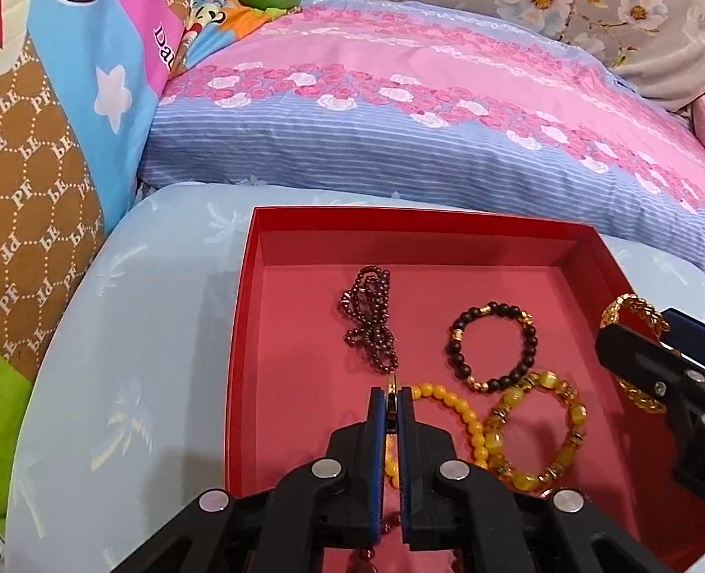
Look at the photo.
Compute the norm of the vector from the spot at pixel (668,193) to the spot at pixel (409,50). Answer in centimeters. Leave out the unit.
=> 43.5
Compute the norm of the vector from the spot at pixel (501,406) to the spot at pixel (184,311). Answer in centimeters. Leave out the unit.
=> 19.6
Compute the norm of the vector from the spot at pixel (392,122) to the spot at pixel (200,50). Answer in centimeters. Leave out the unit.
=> 30.7
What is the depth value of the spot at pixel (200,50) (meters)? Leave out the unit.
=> 0.388
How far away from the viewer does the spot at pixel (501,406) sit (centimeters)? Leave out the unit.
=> 18.3
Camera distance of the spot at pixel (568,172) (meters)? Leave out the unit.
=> 0.310
